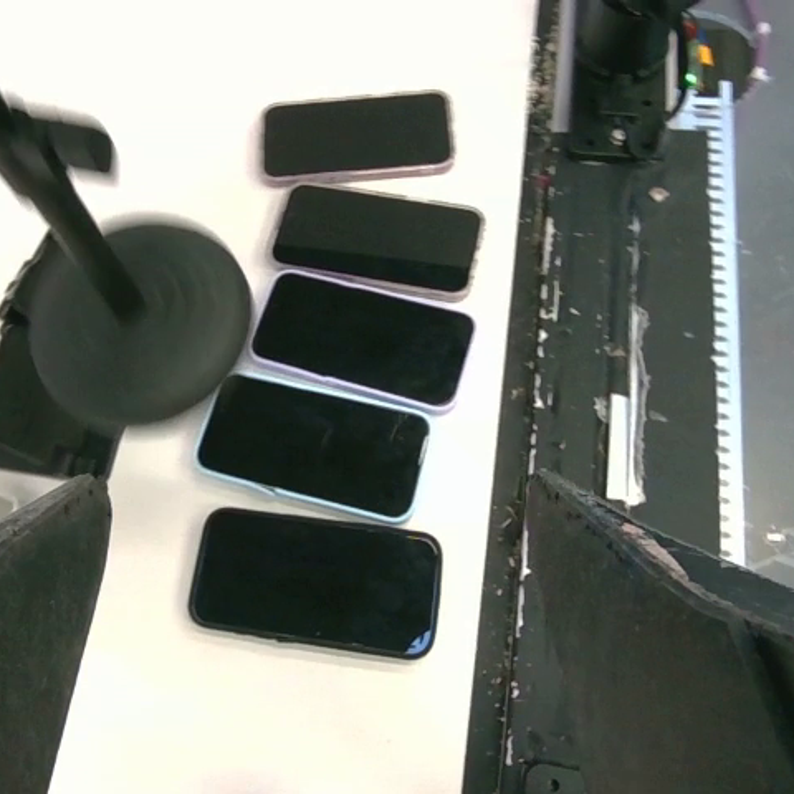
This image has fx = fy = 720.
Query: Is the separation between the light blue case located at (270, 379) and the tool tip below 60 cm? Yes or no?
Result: Yes
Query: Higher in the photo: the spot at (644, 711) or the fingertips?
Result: The fingertips
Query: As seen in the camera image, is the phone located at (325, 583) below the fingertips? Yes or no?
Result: Yes
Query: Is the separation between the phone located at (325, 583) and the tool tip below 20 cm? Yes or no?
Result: No
